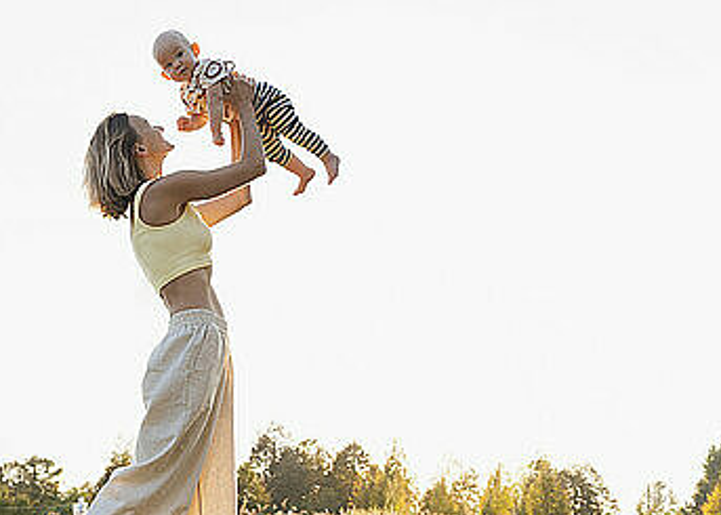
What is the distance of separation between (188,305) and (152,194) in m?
0.42

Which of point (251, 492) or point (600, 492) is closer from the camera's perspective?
point (251, 492)

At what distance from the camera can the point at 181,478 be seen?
3626 mm

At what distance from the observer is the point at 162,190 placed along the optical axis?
377cm

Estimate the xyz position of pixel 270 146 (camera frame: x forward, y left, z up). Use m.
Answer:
(4.35, 0.37, 0.45)

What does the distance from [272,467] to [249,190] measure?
32.8 m

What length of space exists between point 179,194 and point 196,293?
0.36m

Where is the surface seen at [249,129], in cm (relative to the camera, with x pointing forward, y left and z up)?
(396, 42, 48)

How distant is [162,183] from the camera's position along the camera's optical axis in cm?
376

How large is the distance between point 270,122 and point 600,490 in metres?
35.7

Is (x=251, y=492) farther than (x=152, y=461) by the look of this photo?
Yes

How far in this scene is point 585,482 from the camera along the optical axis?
37410 millimetres

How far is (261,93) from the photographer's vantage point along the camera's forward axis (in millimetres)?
4270

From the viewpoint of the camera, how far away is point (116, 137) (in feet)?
12.9

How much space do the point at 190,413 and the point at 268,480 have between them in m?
32.8

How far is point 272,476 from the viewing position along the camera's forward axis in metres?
35.7

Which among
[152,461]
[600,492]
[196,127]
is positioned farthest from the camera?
[600,492]

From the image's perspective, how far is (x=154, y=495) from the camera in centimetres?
357

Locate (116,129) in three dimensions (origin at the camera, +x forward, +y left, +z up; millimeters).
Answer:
(3941, 907, 477)

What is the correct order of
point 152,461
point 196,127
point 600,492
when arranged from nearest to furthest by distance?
point 152,461
point 196,127
point 600,492

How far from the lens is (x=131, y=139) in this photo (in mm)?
3928

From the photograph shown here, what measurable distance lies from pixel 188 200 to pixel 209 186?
9cm

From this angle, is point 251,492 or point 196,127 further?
point 251,492
